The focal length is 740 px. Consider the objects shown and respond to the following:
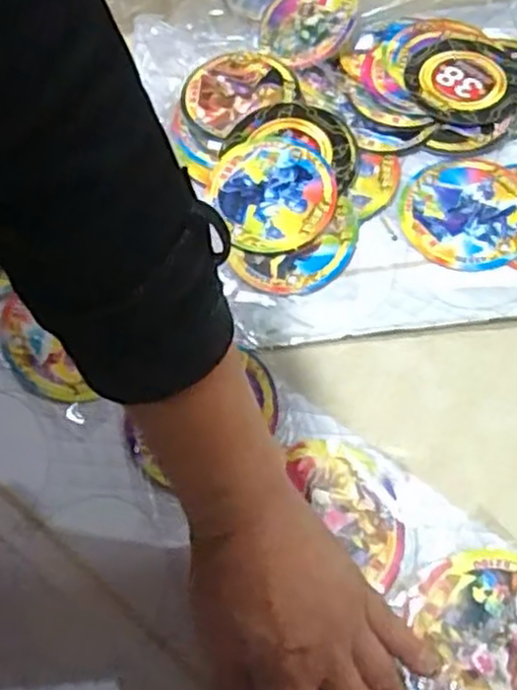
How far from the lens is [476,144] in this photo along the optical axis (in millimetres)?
560

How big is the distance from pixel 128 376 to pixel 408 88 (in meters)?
0.373

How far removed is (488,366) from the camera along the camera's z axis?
19.58 inches

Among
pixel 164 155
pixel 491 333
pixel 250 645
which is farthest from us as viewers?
pixel 491 333

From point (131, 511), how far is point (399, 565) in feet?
0.534

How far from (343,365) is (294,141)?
180mm

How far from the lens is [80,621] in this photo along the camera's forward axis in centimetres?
46.5

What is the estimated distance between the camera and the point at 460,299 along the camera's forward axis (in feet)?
1.670

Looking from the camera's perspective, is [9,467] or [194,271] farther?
[9,467]

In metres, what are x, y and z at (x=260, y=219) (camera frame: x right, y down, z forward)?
(0.002, -0.094, 0.539)

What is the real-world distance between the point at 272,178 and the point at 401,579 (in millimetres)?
280

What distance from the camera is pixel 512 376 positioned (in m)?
0.494

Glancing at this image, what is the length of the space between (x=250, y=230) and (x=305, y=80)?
0.158 m

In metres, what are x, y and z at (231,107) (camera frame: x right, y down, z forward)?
(-0.022, -0.194, 0.584)

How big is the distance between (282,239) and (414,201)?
0.344 ft

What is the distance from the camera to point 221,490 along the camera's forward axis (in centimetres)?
37.8

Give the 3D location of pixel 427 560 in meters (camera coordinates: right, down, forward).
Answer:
(0.095, 0.116, 0.450)

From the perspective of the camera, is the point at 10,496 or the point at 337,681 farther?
the point at 10,496

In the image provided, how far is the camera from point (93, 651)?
18.03 inches

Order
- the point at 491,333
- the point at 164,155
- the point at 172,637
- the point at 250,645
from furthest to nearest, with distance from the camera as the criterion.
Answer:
the point at 491,333
the point at 172,637
the point at 250,645
the point at 164,155

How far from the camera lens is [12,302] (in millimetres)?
496

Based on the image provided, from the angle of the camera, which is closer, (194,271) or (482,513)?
(194,271)

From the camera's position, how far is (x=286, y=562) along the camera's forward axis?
393 mm
